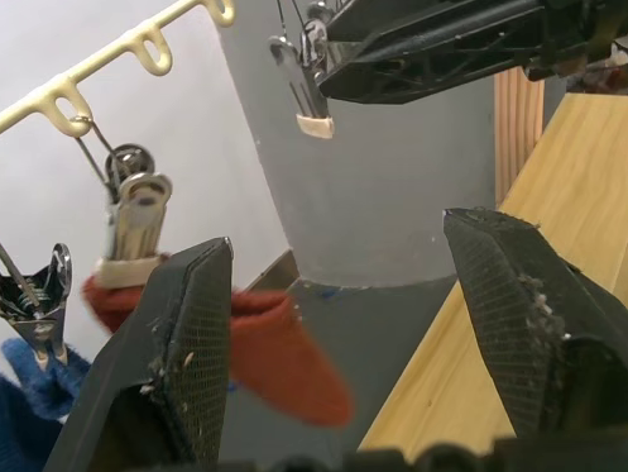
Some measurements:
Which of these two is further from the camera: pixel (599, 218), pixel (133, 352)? pixel (599, 218)
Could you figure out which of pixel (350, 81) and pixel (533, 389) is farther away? pixel (350, 81)
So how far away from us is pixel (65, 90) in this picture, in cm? 15.3 centimeters
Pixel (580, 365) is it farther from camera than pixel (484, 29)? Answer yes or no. no
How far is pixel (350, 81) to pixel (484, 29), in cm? 4.1 centimeters
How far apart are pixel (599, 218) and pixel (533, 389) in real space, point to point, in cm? 40.0 centimeters
